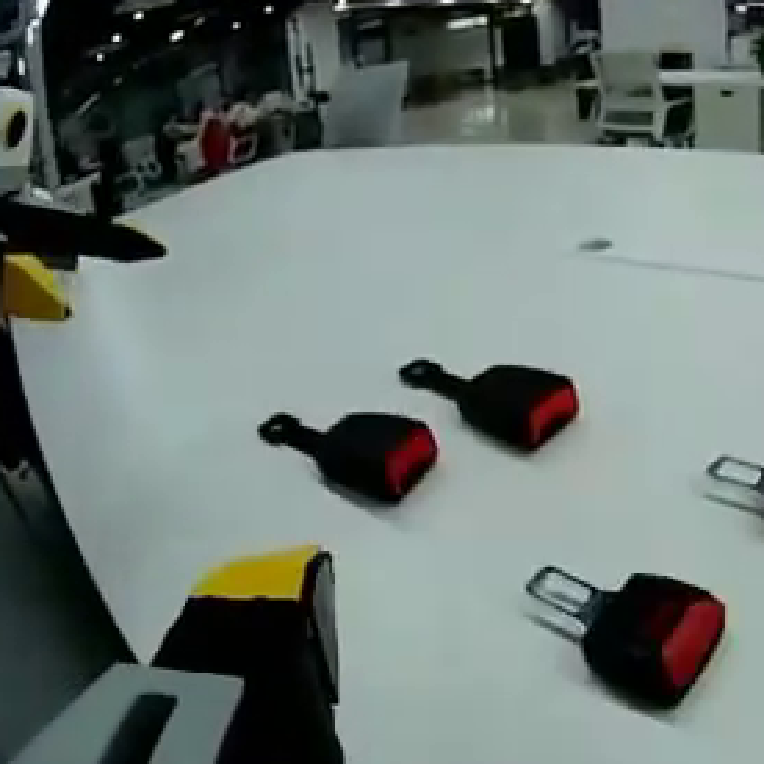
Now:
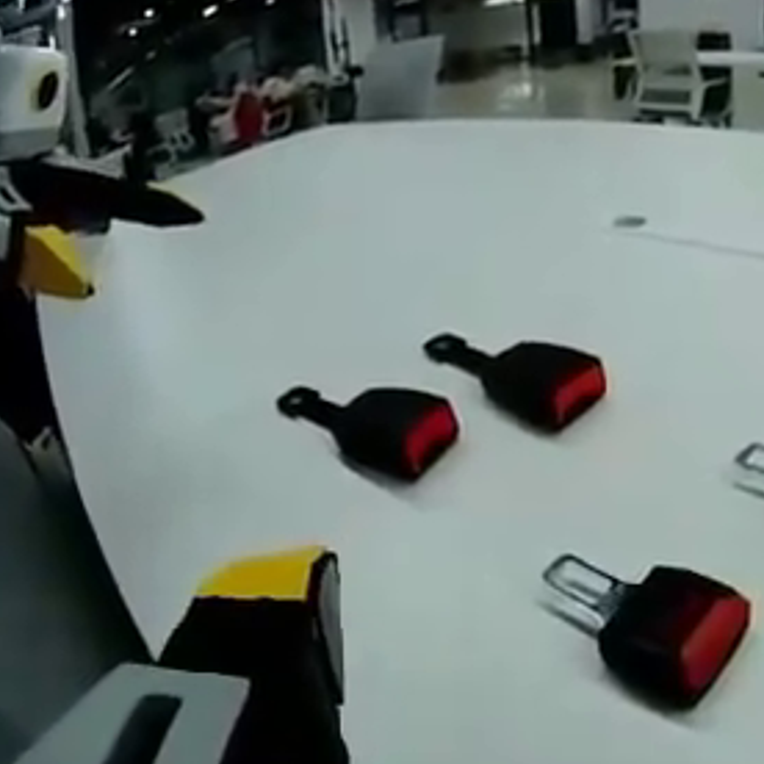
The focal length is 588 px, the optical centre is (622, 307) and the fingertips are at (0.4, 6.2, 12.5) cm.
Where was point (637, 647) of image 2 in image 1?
[623, 651]
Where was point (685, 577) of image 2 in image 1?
[662, 583]
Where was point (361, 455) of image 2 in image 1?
[343, 478]
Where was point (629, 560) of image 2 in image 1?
[608, 570]
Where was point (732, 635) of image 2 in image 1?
[709, 637]
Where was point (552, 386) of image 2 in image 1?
[526, 407]
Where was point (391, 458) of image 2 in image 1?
[373, 481]
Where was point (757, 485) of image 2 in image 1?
[727, 495]
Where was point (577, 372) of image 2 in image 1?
[550, 393]
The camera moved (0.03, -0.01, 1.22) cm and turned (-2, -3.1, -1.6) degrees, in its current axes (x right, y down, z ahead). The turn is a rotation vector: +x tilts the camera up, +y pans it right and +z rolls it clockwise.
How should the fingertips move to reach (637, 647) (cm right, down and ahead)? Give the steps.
Same point in image 1: (623, 651)
Lens distortion: too large to triangulate
Depth by eye ≈ 19.7 cm
Right of the camera ≈ 0.6 cm
Down from the camera ≈ 12.9 cm
From the fingertips = (right, down, depth) − fingertips = (0.6, 12.9, 19.7) − (0.4, 6.2, 12.5) = (0.2, 6.7, 7.2) cm
Is that point where the fingertips would close? no
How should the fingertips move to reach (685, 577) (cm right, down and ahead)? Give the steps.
Same point in image 1: (662, 583)
Lens distortion: too large to triangulate
Depth by eye ≈ 22.3 cm
Right of the camera ≈ 2.6 cm
Down from the camera ≈ 11.1 cm
From the fingertips = (right, down, depth) − fingertips = (2.6, 11.1, 22.3) − (0.4, 6.2, 12.5) = (2.2, 4.9, 9.8) cm
Is that point where the fingertips would close? no
